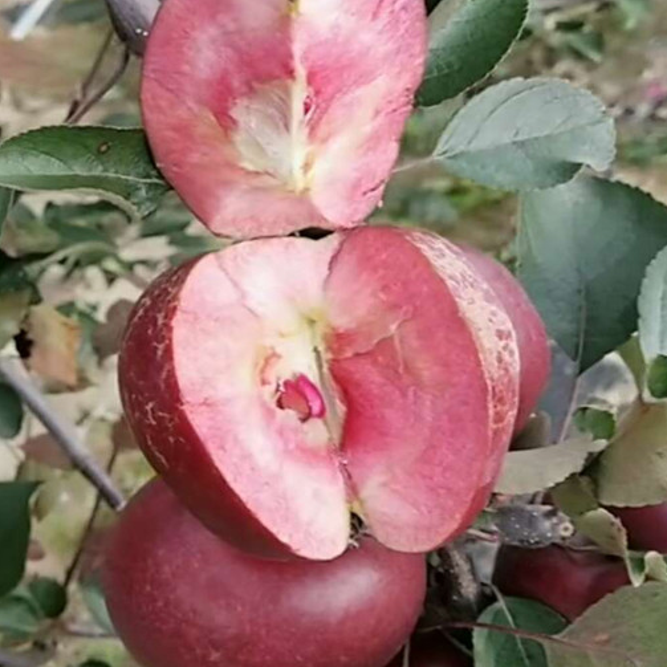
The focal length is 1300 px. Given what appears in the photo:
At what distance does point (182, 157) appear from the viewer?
0.30 metres

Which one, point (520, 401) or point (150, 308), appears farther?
point (520, 401)

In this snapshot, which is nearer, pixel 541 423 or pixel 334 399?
pixel 334 399

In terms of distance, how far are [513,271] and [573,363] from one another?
0.07 m

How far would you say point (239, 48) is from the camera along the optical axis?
0.30 meters

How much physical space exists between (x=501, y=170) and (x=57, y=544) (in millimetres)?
703

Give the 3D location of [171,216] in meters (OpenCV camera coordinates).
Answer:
(-0.10, -0.07, 0.81)

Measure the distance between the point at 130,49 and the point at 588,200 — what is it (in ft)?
0.52

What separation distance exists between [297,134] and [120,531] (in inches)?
5.0

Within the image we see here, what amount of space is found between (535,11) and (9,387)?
0.66 m

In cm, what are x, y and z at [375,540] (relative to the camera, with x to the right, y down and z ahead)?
(1, 5, 32)

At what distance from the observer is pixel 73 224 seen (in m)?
0.66

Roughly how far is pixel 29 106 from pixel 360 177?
110 centimetres

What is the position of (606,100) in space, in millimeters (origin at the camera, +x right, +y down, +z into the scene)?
(286, -245, 1371)

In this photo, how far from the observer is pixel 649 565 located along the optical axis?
1.06ft

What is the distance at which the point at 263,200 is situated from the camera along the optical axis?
30 cm

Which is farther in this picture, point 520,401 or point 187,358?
point 520,401

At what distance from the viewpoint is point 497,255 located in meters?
1.09

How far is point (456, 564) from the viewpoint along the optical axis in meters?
0.36

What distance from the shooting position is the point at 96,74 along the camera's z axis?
1.67ft

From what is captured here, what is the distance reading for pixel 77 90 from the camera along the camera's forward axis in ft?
1.71
